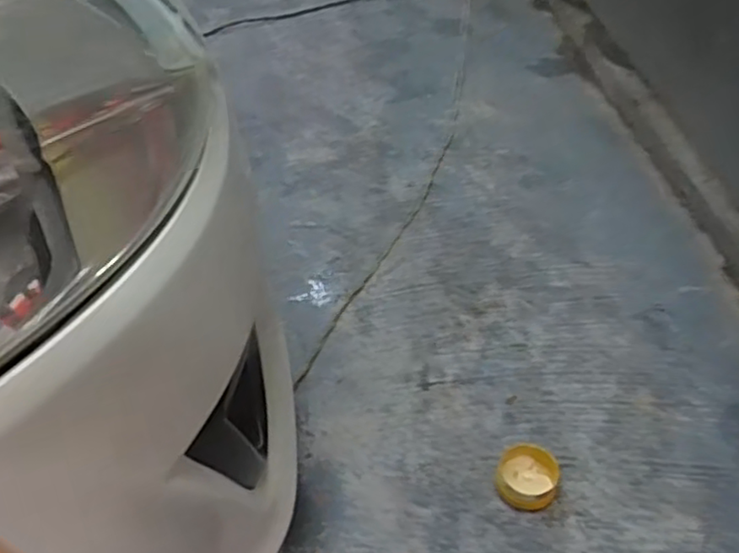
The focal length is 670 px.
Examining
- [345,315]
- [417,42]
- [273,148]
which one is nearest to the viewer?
[345,315]

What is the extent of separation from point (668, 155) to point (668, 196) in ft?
0.269

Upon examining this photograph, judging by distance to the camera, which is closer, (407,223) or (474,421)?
(474,421)

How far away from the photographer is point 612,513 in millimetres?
936

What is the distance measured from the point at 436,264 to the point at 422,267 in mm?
34

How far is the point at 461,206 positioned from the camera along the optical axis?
54.44 inches

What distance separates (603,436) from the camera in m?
1.024

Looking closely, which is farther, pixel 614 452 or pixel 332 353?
pixel 332 353

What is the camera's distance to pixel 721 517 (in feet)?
3.011

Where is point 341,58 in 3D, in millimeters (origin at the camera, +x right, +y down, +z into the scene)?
(-75, -576, 1769)

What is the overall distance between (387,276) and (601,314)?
0.377 m

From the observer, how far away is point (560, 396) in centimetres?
105.6

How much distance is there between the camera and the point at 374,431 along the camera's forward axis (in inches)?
40.70

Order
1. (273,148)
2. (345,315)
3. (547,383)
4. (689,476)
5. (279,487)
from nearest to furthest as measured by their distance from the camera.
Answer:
(279,487) → (689,476) → (547,383) → (345,315) → (273,148)

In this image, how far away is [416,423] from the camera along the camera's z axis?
1.034 metres

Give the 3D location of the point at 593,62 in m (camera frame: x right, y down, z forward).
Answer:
(0.561, -0.536, 1.678)

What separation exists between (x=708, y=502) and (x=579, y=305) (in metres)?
0.363

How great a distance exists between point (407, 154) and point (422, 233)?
36.5 cm

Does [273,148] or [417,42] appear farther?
[417,42]

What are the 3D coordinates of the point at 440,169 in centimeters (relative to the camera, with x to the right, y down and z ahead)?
(15.8, -23.7, 148.8)

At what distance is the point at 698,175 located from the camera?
4.589ft

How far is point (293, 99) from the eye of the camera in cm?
173.5

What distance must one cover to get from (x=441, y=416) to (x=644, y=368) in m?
0.341
